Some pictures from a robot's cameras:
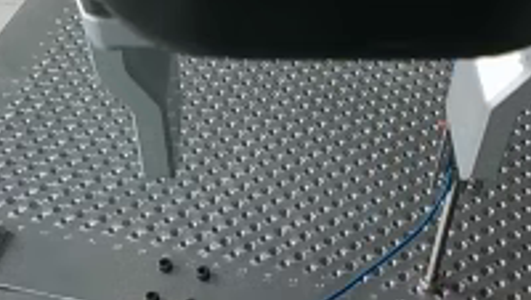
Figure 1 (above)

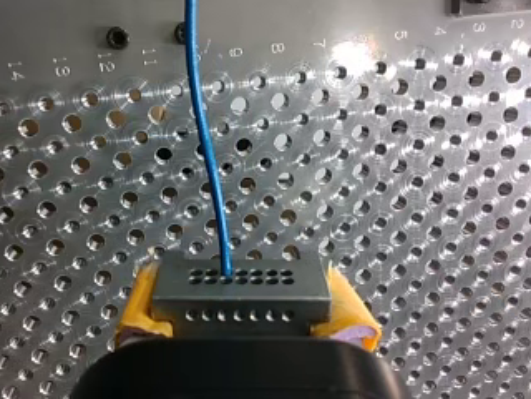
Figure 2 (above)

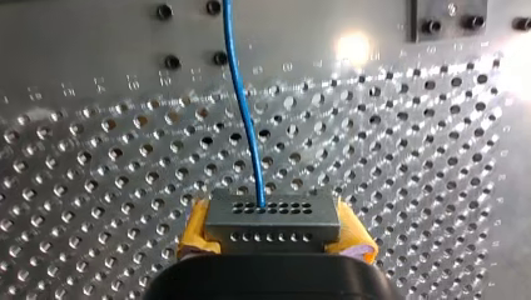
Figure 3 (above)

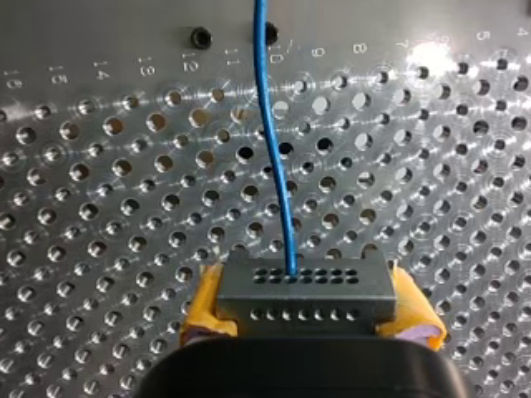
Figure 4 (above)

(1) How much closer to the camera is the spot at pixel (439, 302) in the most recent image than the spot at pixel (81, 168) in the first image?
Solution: 0.409 m
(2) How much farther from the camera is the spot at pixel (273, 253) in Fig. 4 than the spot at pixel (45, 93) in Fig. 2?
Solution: 0.039 m
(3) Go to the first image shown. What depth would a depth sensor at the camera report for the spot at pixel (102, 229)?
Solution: ~0.640 m
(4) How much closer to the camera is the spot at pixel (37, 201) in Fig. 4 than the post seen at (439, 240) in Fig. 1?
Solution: 0.320 m
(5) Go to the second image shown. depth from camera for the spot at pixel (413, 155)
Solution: ~0.267 m
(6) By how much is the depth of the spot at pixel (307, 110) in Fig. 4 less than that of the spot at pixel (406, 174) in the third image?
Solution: 0.041 m
